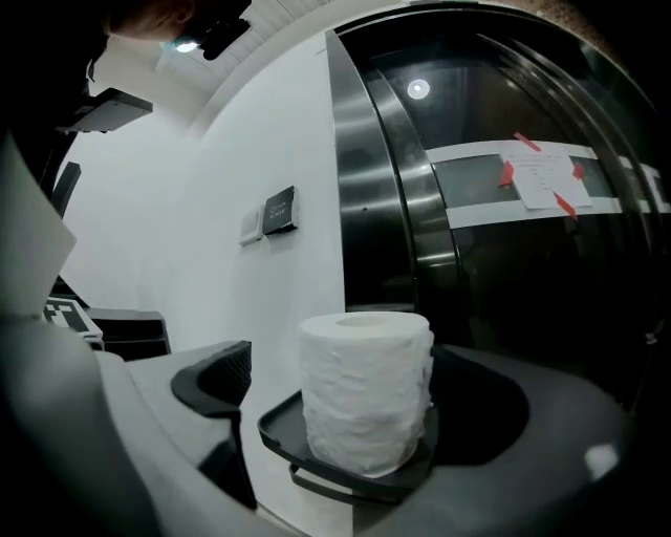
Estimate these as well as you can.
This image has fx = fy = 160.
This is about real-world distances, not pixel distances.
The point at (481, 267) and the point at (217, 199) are 33.9 in apart.
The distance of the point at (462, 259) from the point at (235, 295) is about 21.6 in.
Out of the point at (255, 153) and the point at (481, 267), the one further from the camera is the point at (255, 153).
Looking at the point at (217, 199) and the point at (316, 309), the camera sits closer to the point at (316, 309).
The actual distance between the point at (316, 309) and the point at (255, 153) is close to 21.6 in.
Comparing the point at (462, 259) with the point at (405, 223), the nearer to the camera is the point at (405, 223).
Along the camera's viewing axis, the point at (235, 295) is 14.1 in out.
